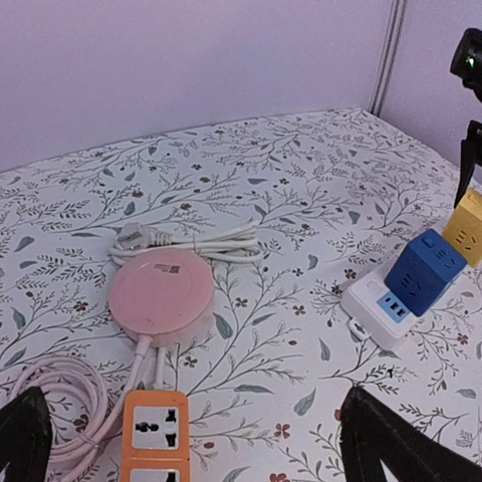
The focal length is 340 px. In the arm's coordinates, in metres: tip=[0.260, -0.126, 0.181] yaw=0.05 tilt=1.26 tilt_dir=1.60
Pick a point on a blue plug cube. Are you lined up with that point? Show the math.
Blue plug cube: pixel (430, 265)
Where the gripper would land if lowered straight down: (182, 476)
Error right in the picture ≈ 0.231 m
Error up in the picture ≈ 0.150 m
Picture right, in the arm's axes = (cos(yaw), sin(yaw)) = (cos(0.05), sin(0.05)) = (0.999, 0.050)
Picture up, in the arm's axes = (-sin(yaw), cos(yaw)) = (-0.050, 0.999)
Move = error right * picture right + error up * picture up = 0.231 * (0.999, 0.050) + 0.150 * (-0.050, 0.999) = (0.223, 0.161) m
Target = tip + move = (0.260, -0.126) + (0.223, 0.161) = (0.483, 0.035) m
Distance to move = sqrt(0.223^2 + 0.161^2) = 0.275 m
Lined up (within 0.02 m)? 0.275 >= 0.02, so no
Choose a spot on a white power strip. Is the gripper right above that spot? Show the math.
White power strip: pixel (383, 318)
Where the gripper would land if lowered straight down: (182, 476)
Error right in the picture ≈ 0.197 m
Error up in the picture ≈ 0.132 m
Picture right, in the arm's axes = (cos(yaw), sin(yaw)) = (cos(0.05), sin(0.05)) = (0.999, 0.050)
Picture up, in the arm's axes = (-sin(yaw), cos(yaw)) = (-0.050, 0.999)
Move = error right * picture right + error up * picture up = 0.197 * (0.999, 0.050) + 0.132 * (-0.050, 0.999) = (0.190, 0.142) m
Target = tip + move = (0.260, -0.126) + (0.190, 0.142) = (0.450, 0.016) m
Distance to move = sqrt(0.190^2 + 0.142^2) = 0.237 m
Lined up (within 0.02 m)? 0.237 >= 0.02, so no
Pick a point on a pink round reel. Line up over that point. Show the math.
Pink round reel: pixel (162, 291)
Where the gripper would land if lowered straight down: (182, 476)
Error right in the picture ≈ -0.021 m
Error up in the picture ≈ 0.161 m
Picture right, in the arm's axes = (cos(yaw), sin(yaw)) = (cos(0.05), sin(0.05)) = (0.999, 0.050)
Picture up, in the arm's axes = (-sin(yaw), cos(yaw)) = (-0.050, 0.999)
Move = error right * picture right + error up * picture up = -0.021 * (0.999, 0.050) + 0.161 * (-0.050, 0.999) = (-0.029, 0.160) m
Target = tip + move = (0.260, -0.126) + (-0.029, 0.160) = (0.231, 0.034) m
Distance to move = sqrt((-0.029)^2 + 0.160^2) = 0.163 m
Lined up to begin with (within 0.02 m)? 0.163 >= 0.02, so no
